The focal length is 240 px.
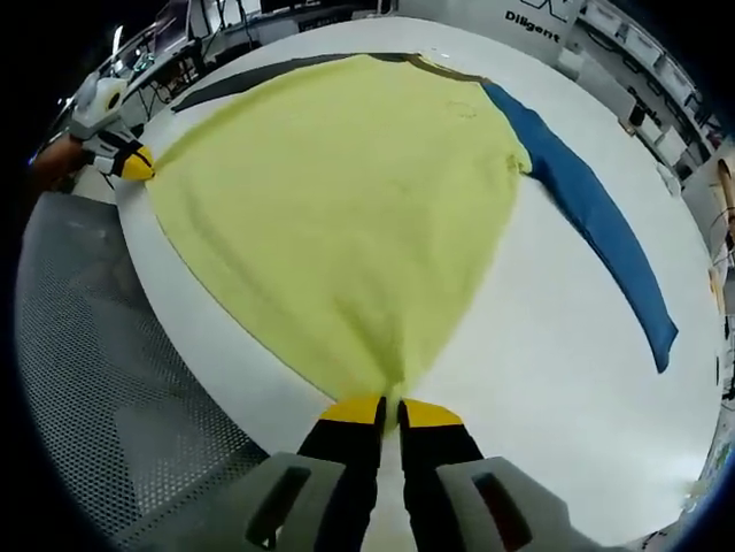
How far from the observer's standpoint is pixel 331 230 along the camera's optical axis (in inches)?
5.78

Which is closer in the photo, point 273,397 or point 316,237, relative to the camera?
point 273,397

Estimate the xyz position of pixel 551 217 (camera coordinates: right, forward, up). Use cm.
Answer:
(14.6, 16.3, 5.9)

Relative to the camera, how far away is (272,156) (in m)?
0.170

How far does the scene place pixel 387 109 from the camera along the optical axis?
0.630 ft

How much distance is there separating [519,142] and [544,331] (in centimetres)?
19.1

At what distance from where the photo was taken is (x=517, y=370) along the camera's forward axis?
12.4 centimetres

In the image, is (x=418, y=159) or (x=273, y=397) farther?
(x=418, y=159)

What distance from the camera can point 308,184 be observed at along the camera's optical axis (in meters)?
0.159

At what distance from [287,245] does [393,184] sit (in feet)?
0.273

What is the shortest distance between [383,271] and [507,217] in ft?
0.341

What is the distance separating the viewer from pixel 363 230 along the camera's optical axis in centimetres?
14.7

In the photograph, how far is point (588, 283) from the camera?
145 mm

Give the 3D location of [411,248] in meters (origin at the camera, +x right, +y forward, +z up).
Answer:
(0.019, 0.143, 0.023)

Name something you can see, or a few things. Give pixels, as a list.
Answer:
- perforated grey floor [103,390]

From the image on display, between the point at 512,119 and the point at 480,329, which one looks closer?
the point at 480,329

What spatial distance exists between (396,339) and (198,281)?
0.141 meters

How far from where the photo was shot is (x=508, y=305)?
13.7 centimetres
